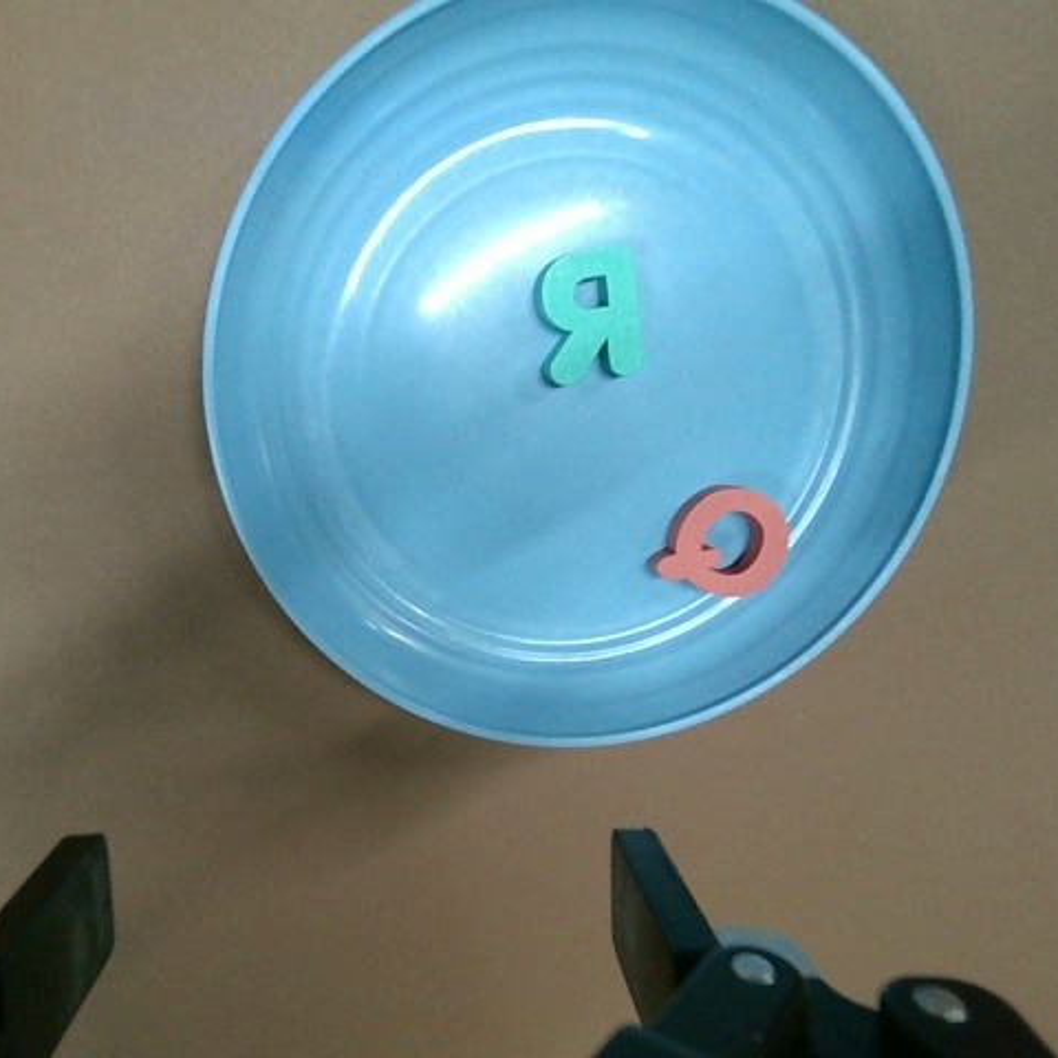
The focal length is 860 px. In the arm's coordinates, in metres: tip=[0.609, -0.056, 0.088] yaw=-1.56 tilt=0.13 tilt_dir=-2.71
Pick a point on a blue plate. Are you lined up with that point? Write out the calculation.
Blue plate: pixel (371, 638)
Spot straight below the gripper: (362, 699)
Error right in the image ≈ 0.003 m
Error up in the image ≈ 0.014 m
Image right, in the arm's axes = (cos(yaw), sin(yaw)) = (cos(-1.56), sin(-1.56)) = (0.011, -1.000)
Image up, in the arm's axes = (-sin(yaw), cos(yaw)) = (1.000, 0.011)
Move = error right × image right + error up × image up = 0.003 × (0.011, -1.000) + 0.014 × (1.000, 0.011) = (0.014, -0.003) m
Goal = tip + move = (0.609, -0.056) + (0.014, -0.003) = (0.623, -0.059) m
Distance to move = √(0.014² + (-0.003)²) = 0.014 m
Lined up (within 0.02 m)? 0.014 < 0.02, so yes
